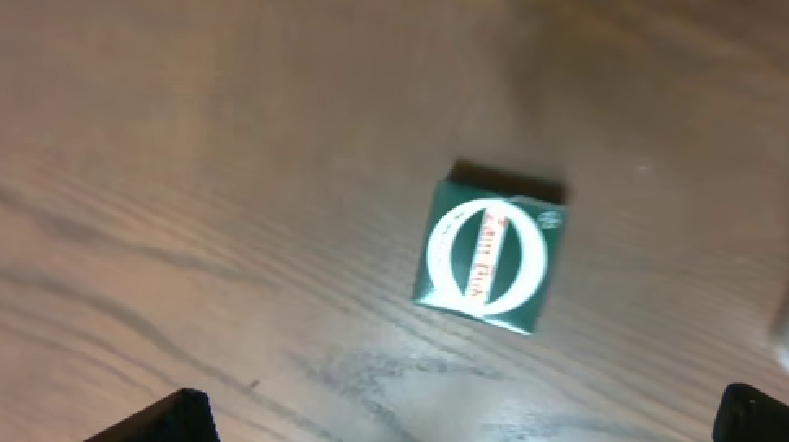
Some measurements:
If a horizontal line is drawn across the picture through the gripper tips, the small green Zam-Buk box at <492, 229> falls above it.
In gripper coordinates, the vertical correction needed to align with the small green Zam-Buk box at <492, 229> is 0.04 m down.
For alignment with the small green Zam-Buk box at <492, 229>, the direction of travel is right.
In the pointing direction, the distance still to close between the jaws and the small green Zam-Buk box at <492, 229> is 0.16 m.
